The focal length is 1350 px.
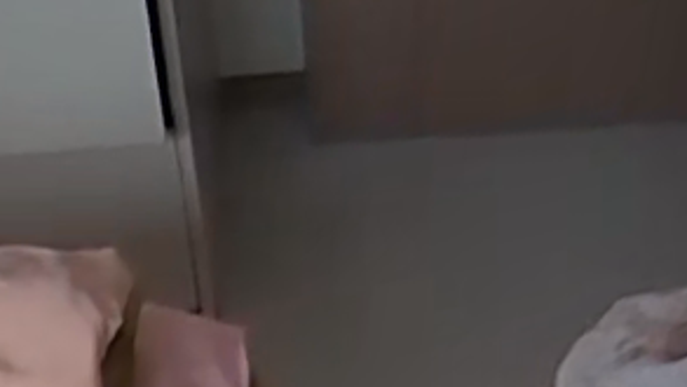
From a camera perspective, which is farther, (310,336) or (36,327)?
(310,336)

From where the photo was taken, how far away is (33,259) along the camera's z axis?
874 millimetres

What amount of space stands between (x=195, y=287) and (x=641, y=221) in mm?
720

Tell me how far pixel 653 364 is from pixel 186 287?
133.4cm

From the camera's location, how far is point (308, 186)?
196.1 cm

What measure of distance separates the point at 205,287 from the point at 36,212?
0.913 feet

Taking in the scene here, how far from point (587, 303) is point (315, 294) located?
44.9 cm

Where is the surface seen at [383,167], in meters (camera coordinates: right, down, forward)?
(0.058, -0.037, 2.012)

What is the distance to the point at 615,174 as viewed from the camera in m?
2.12

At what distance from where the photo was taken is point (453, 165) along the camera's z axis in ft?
6.74

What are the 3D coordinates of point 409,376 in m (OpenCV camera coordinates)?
(0.100, 0.278, 2.061)

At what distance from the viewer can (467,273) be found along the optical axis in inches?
82.33

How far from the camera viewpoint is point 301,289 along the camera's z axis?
1.93m

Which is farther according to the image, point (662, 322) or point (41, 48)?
point (41, 48)

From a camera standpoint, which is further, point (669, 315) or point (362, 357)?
point (362, 357)

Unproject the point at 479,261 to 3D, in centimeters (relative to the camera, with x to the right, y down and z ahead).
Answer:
(20.7, 10.5, 209.2)

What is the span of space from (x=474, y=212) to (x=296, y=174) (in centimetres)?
29.7

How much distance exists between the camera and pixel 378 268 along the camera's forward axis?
202.3cm

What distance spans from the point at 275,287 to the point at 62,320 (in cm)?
110.4

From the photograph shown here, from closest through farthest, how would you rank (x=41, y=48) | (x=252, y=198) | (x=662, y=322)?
1. (x=662, y=322)
2. (x=41, y=48)
3. (x=252, y=198)

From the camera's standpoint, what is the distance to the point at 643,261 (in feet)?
6.89

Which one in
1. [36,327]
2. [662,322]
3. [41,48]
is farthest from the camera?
[41,48]

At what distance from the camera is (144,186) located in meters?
1.61
